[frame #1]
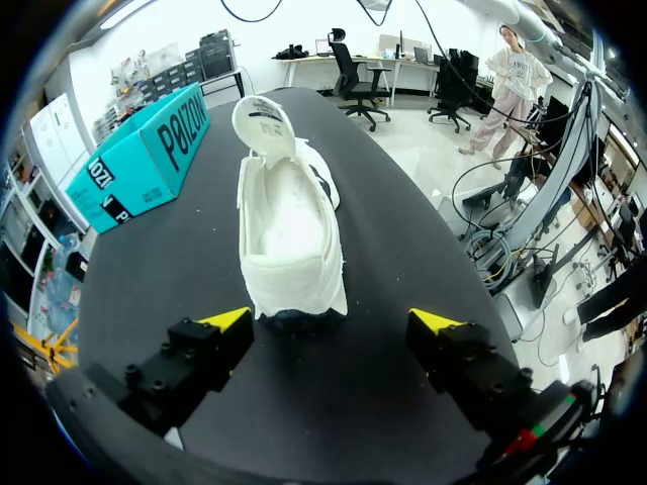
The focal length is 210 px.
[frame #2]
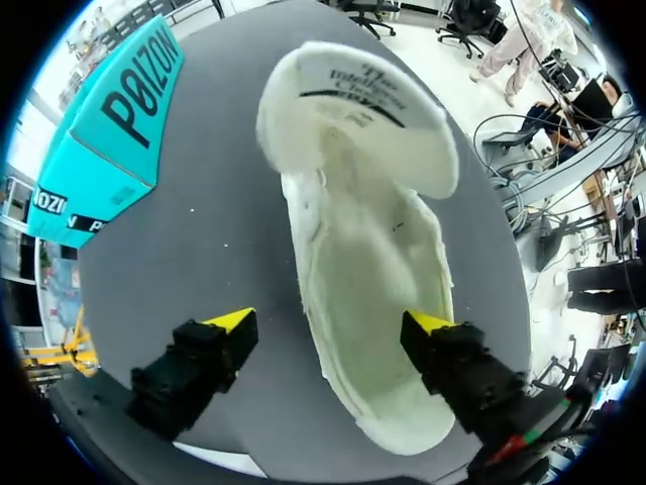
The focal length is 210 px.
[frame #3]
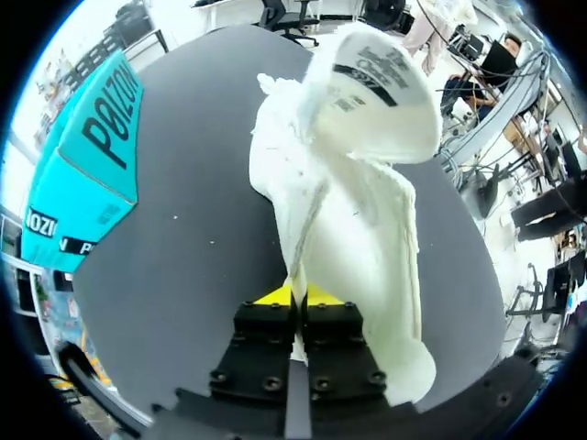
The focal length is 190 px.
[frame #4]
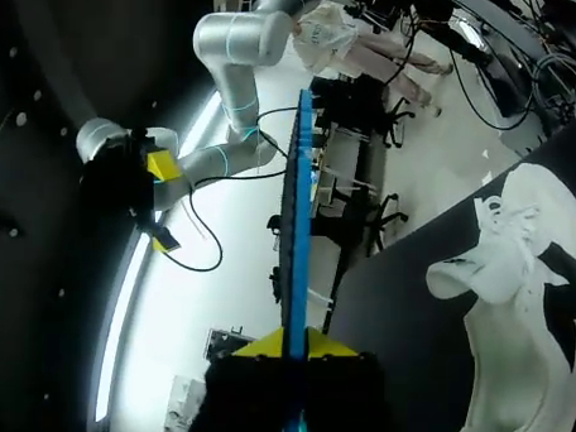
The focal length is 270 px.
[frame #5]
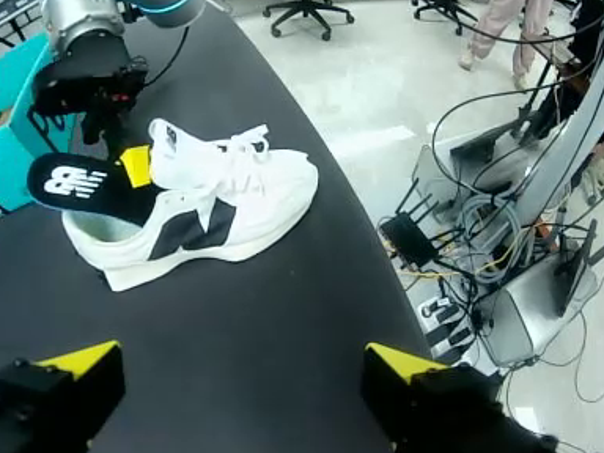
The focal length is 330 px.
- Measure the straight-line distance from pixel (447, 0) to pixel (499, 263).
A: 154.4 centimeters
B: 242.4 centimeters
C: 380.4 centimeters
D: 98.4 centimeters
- B
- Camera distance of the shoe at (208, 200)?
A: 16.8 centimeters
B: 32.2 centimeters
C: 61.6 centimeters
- B
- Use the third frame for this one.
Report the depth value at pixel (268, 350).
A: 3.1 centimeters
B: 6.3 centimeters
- B
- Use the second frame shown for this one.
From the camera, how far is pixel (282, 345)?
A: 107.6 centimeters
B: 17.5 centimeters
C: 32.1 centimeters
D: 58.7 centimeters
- B
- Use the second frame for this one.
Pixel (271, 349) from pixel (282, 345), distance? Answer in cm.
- 1.2 centimeters.
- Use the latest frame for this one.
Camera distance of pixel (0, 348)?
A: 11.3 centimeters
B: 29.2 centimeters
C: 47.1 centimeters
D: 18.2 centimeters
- B
